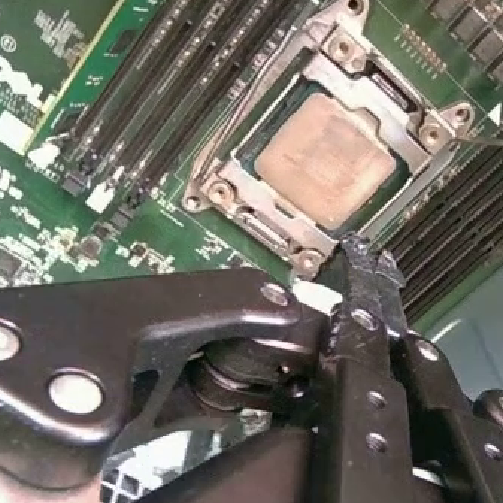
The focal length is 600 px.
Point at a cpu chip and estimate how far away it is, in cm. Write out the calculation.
Location: (326, 160)
Edge pixels: (289, 201), (369, 115)
Apparent span = √((369 - 289)² + (201 - 115)²) = 117 px
Physical span ≈ 4.4 cm
Distance from the camera = focal length × physical span / apparent span = 600 × 4.4 / 117 = 22.6 cm
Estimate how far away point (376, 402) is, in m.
0.09
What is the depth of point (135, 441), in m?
0.10
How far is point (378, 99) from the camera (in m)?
0.21
